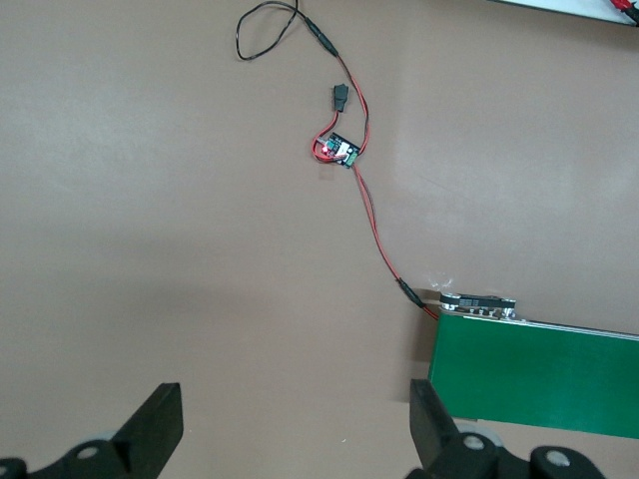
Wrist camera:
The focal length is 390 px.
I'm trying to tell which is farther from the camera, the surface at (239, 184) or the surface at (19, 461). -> surface at (239, 184)
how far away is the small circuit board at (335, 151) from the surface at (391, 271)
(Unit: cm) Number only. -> 20.4
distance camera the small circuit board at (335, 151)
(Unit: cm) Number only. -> 57.4
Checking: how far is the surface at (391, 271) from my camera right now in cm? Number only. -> 60.4
